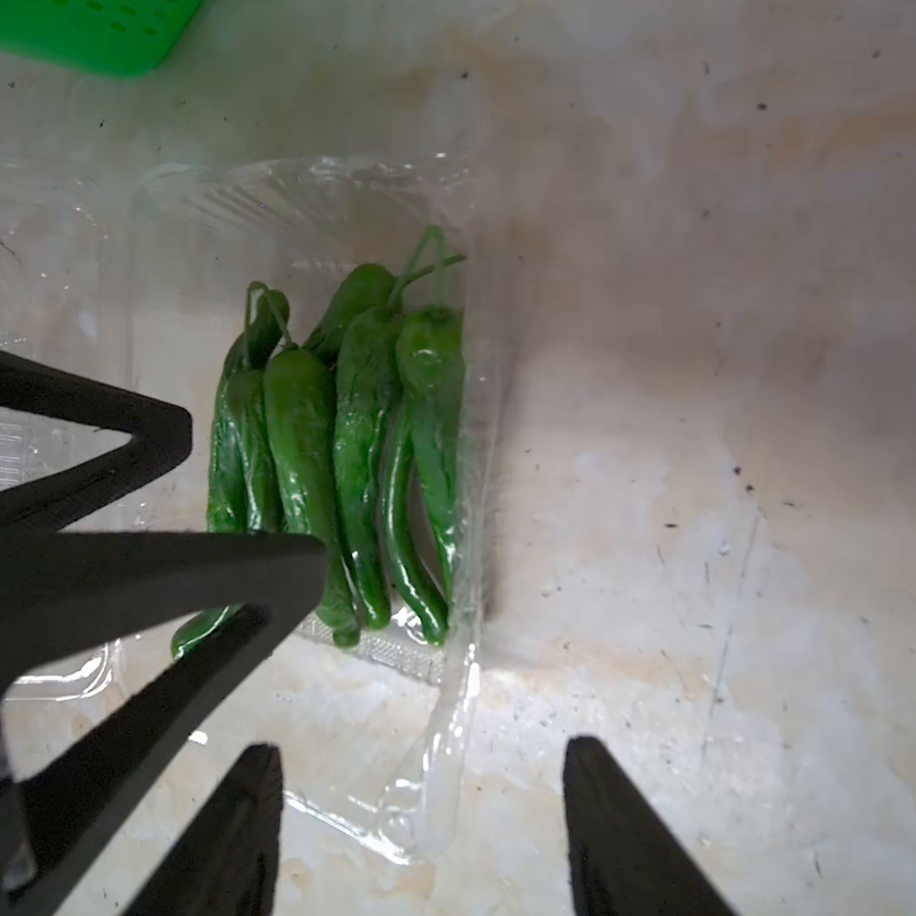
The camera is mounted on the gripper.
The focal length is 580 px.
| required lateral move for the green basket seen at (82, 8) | left |
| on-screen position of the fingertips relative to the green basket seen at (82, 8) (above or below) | below |
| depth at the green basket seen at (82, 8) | 0.20 meters |
